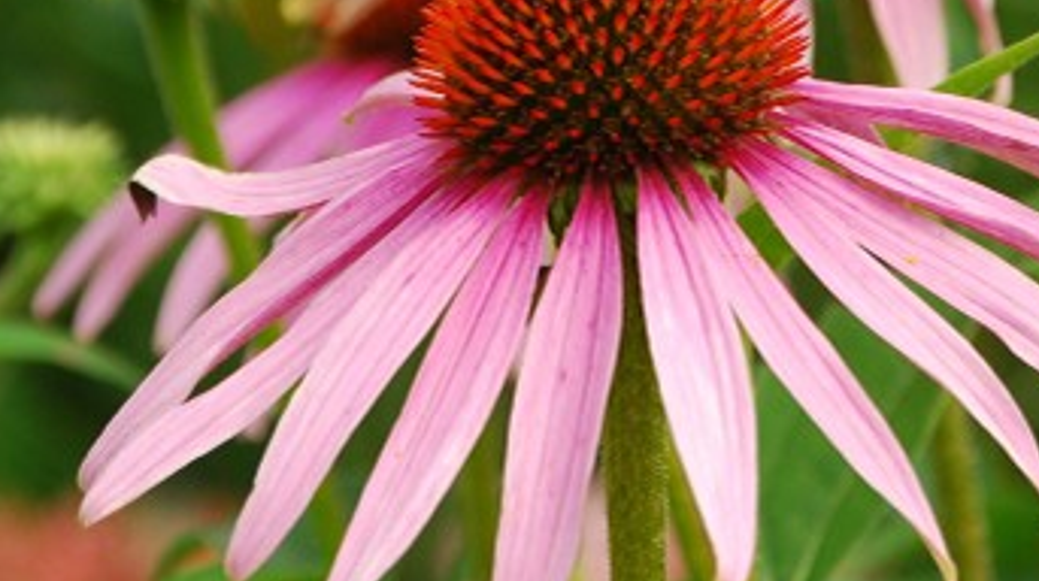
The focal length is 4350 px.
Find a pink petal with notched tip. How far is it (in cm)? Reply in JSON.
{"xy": [552, 431], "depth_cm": 34.5}
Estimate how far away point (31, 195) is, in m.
0.498
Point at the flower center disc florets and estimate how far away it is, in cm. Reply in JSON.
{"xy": [604, 28], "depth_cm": 37.8}
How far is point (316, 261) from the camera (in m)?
0.366
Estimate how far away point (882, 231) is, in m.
0.364
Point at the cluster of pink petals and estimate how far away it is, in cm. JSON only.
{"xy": [564, 325], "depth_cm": 35.1}
